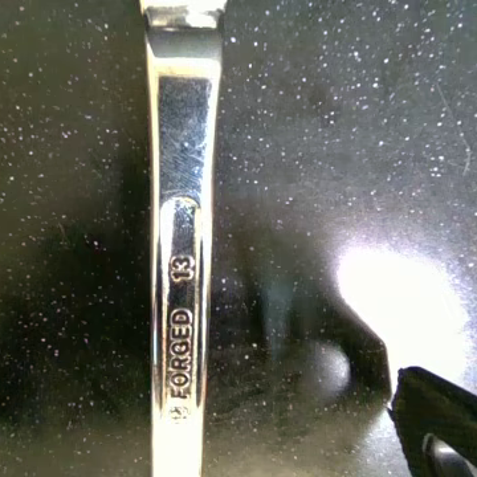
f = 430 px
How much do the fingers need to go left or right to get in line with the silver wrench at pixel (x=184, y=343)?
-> 0.1 cm right.
